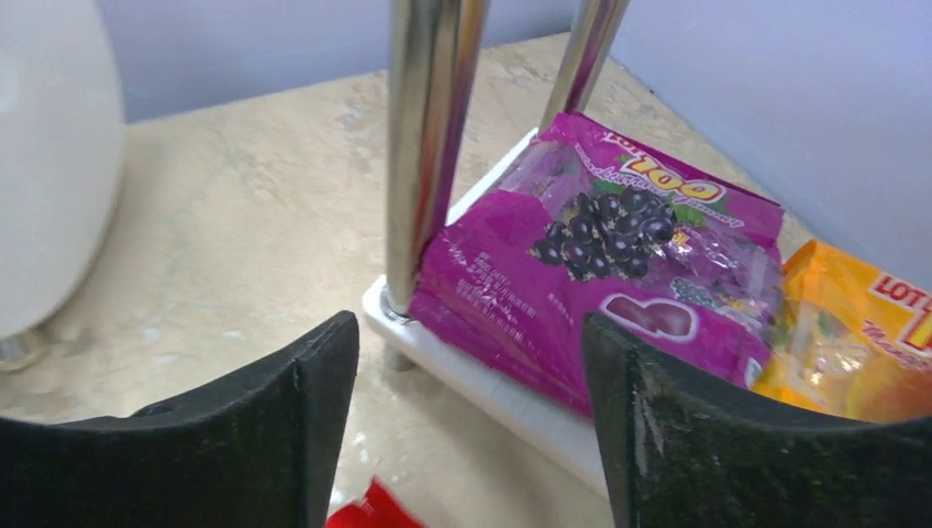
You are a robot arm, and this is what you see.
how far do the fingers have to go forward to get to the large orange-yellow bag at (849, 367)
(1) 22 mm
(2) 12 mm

(2) 12 mm

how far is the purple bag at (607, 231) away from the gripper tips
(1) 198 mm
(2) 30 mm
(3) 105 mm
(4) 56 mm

(3) 105 mm

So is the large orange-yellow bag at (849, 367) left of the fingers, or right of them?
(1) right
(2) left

(1) right

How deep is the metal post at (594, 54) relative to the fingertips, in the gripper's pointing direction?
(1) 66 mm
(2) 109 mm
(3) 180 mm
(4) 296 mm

(3) 180 mm

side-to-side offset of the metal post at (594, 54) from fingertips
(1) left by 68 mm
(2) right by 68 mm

(2) right by 68 mm

